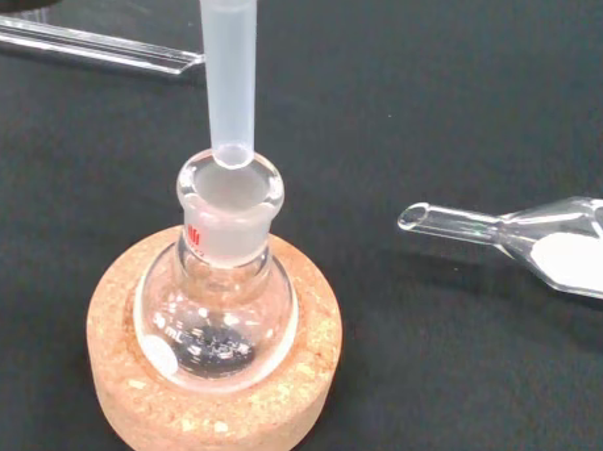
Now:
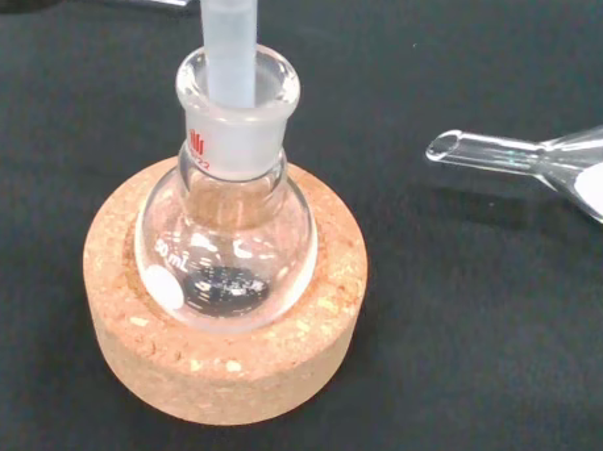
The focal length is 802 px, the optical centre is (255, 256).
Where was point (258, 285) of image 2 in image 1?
[244, 348]
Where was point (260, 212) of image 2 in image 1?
[247, 289]
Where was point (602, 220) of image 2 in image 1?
[555, 286]
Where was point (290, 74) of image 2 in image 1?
[276, 177]
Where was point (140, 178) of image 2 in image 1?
[138, 248]
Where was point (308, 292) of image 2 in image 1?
[289, 357]
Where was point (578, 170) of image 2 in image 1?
[533, 241]
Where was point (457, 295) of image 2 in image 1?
[423, 355]
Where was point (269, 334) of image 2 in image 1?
[253, 397]
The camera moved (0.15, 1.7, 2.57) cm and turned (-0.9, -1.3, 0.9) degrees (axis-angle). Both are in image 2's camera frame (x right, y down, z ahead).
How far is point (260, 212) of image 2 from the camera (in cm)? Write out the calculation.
Same point in image 1: (247, 289)
Lens distortion: small
Without the rotation = (247, 289) rotated by (0.9, 1.3, -0.9) degrees = (266, 276)
Parallax in y = 276 − 212 = 64 px
Pixels from centre = 276 − 256 = 20 px
Depth = (focal length × move down − pixels from centre × move ahead) / parallax = (802 × 1.7 − 20 × 2.57) / 64 = (1363.4 − 51.4) / 64 = 1312 / 64 = 20.5 cm
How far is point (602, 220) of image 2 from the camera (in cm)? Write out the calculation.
Same point in image 1: (555, 286)
Lens distortion: small
Without the rotation = (555, 286) rotated by (0.9, 1.3, -0.9) degrees = (576, 269)
Parallax in y = 269 − 220 = 49 px
Pixels from centre = 269 − 256 = 13 px
Depth = (focal length × move down − pixels from centre × move ahead) / parallax = (802 × 1.7 − 13 × 2.57) / 49 = (1363.4 − 33.41) / 49 = 1329.99 / 49 = 27.1 cm
